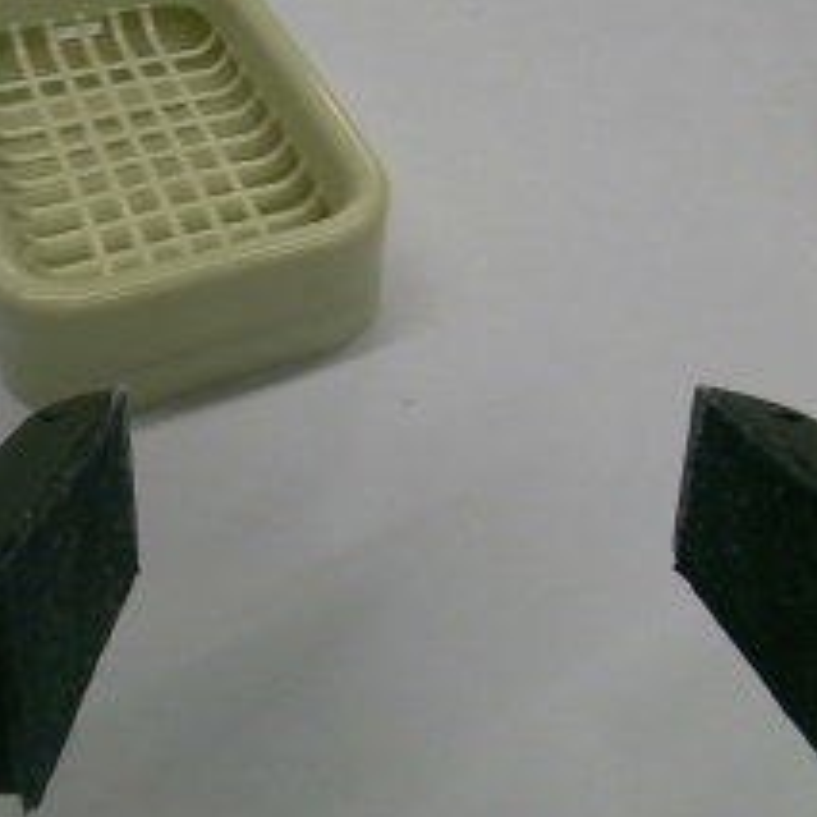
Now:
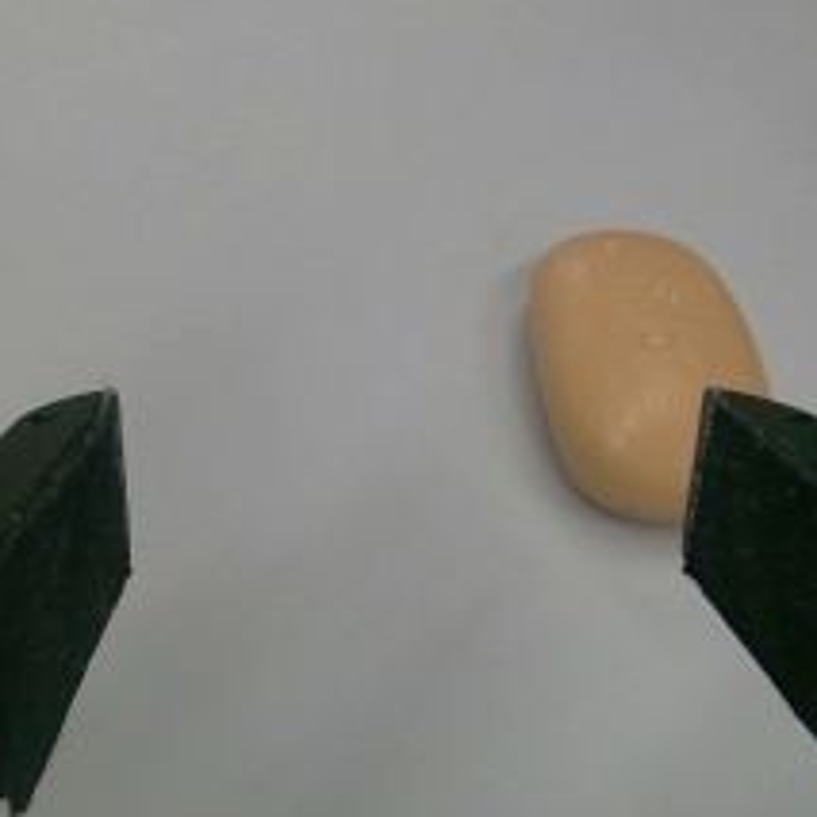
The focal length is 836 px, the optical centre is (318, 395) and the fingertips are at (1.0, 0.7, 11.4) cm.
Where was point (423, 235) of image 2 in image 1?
[756, 64]
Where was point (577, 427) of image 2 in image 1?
out of view
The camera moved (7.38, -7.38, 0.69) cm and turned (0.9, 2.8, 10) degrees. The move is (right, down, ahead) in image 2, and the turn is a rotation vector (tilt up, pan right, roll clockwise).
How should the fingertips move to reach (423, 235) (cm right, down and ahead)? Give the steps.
In image 1: (756, 64)
Lens distortion: small
With the camera's turn undone = (756, 64) rotated by (-0.9, -2.8, -10) degrees = (642, 21)
Shift in x = 642 - 423 = 219 px
Pixels from centre = 642 - 318 = 324 px
Depth = (focal length · move right - pixels from centre · move ahead) / shift = (836 · 7.38 - 324 · 0.69) / 219 = (6169.68 - 223.56) / 219 = 5946.12 / 219 = 27.2 cm
Right of the camera = (x - centre x) · depth / focal length = (423 - 318) · 27.2 / 836 = 3.4 cm
Down from the camera = (y - centre y) · depth / focal length = (235 - 395) · 27.2 / 836 = -5.2 cm
From the fingertips = (right, down, depth) - fingertips = (3.4, -5.2, 27.2) - (1.0, 0.7, 11.4) = (2.4, -5.9, 15.8) cm
Between the fingers? no
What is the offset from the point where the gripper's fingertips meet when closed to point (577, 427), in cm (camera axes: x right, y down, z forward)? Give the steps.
In image 1: out of view, so can't triangulate
Depth ≈ 20.1 cm
Right of the camera = (x - centre x) · depth / focal length = (577 - 318) · 20.1 / 836 = 6.2 cm
Down from the camera = (y - centre y) · depth / focal length = (427 - 395) · 20.1 / 836 = 0.8 cm
From the fingertips = (right, down, depth) - fingertips = (6.2, 0.8, 20.1) - (1.0, 0.7, 11.4) = (5.2, 0.1, 8.7) cm
Between the fingers? no
